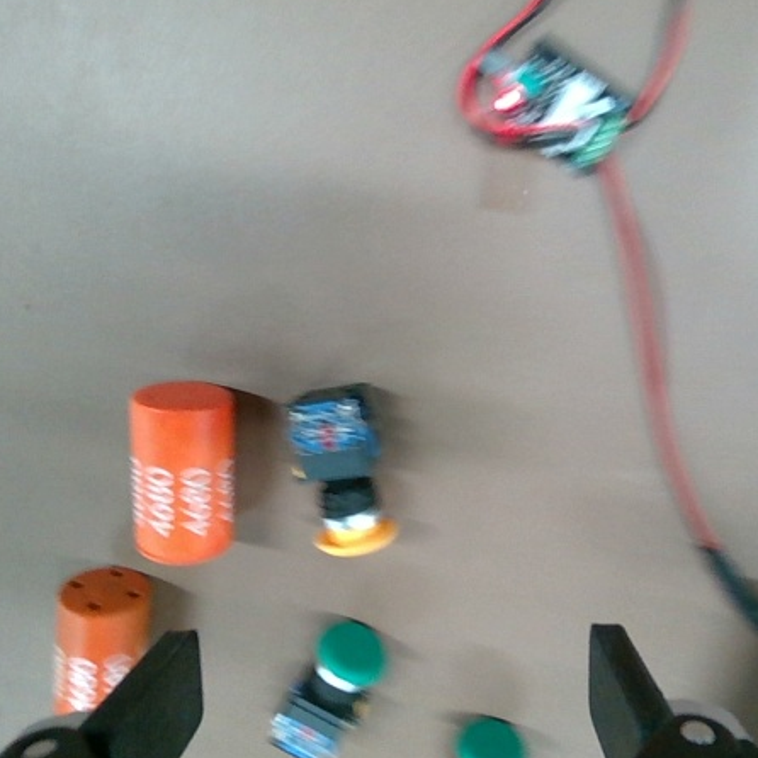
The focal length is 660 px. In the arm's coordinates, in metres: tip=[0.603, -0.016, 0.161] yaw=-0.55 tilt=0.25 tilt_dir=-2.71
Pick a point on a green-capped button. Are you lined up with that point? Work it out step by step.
Green-capped button: at (350, 648)
Going straight down, the gripper lands at: (467, 418)
Error right in the image ~ -0.061 m
Error up in the image ~ -0.124 m
Image right, in the arm's axes = (cos(yaw), sin(yaw)) = (cos(-0.55), sin(-0.55)) = (0.853, -0.523)
Image up, in the arm's axes = (-sin(yaw), cos(yaw)) = (0.523, 0.853)
Move = error right * image right + error up * image up = -0.061 * (0.853, -0.523) + (-0.124) * (0.523, 0.853) = (-0.117, -0.074) m
New position = tip + move = (0.603, -0.016) + (-0.117, -0.074) = (0.486, -0.090) m
Distance to move = sqrt((-0.117)**2 + (-0.074)**2) = 0.138 m
Lined up (within 0.02 m)? 0.138 >= 0.02, so no
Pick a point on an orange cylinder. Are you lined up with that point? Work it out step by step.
Orange cylinder: at (181, 420)
Going straight down, the gripper lands at: (467, 418)
Error right in the image ~ -0.128 m
Error up in the image ~ 0.010 m
Image right, in the arm's axes = (cos(yaw), sin(yaw)) = (cos(-0.55), sin(-0.55)) = (0.853, -0.523)
Image up, in the arm's axes = (-sin(yaw), cos(yaw)) = (0.523, 0.853)
Move = error right * image right + error up * image up = -0.128 * (0.853, -0.523) + 0.010 * (0.523, 0.853) = (-0.104, 0.075) m
New position = tip + move = (0.603, -0.016) + (-0.104, 0.075) = (0.499, 0.059) m
Distance to move = sqrt((-0.104)**2 + 0.075**2) = 0.128 m
Lined up (within 0.02 m)? 0.128 >= 0.02, so no
